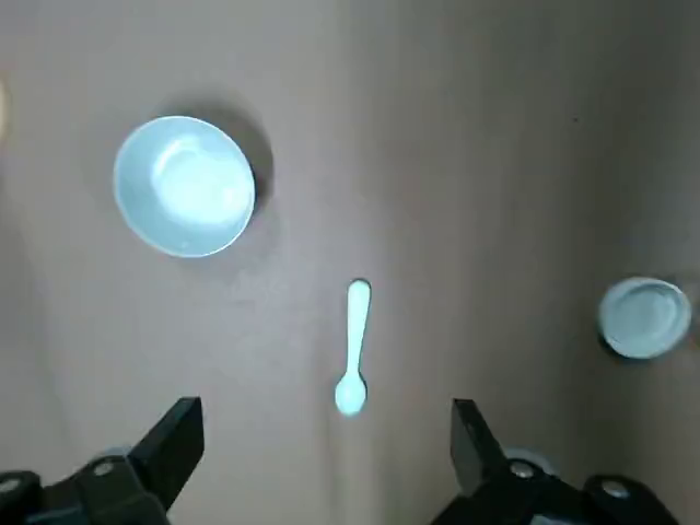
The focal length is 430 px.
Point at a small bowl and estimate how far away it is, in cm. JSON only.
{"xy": [184, 186], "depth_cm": 40.0}
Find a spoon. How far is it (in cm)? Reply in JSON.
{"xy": [352, 348], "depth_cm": 45.1}
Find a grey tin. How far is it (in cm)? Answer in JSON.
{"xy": [644, 317], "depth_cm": 43.6}
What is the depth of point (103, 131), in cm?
39.1
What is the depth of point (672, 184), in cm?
40.2
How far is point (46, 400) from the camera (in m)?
0.47
